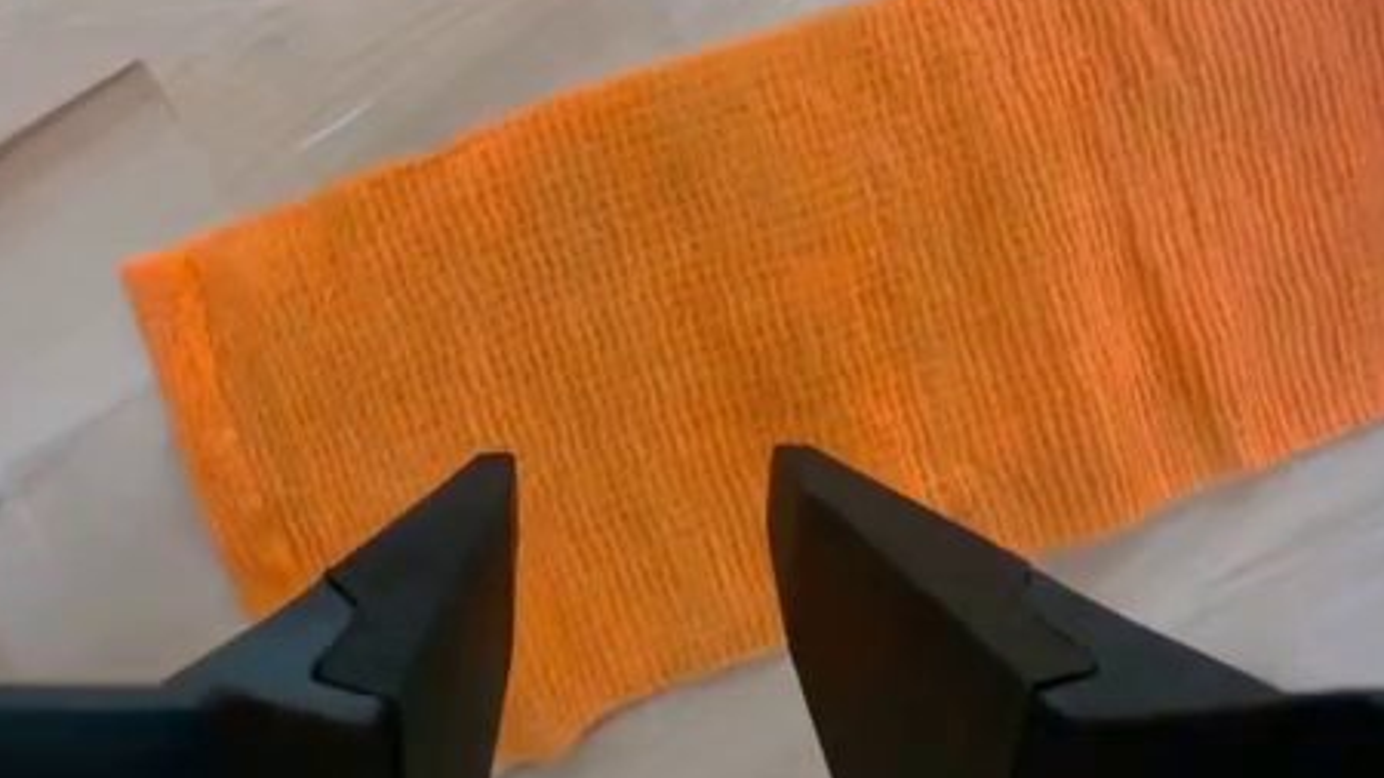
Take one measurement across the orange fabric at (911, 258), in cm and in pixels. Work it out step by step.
Real size ≈ 10.3 cm
Edge pixels: (819, 20), (1022, 545)
Size in pixels = √((1022 − 819)² + (545 − 20)²) = 563 px
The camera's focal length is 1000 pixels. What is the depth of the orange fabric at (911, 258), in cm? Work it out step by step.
Distance from the camera = focal length × real size / size in pixels = 1000 × 10.3 / 563 = 18.3 cm
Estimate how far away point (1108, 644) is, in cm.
6.3
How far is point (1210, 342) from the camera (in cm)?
18.5
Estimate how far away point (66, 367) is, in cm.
16.7
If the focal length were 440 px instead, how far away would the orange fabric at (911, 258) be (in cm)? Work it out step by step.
Distance from the camera = focal length × real size / size in pixels = 440 × 10.3 / 563 = 8.0 cm
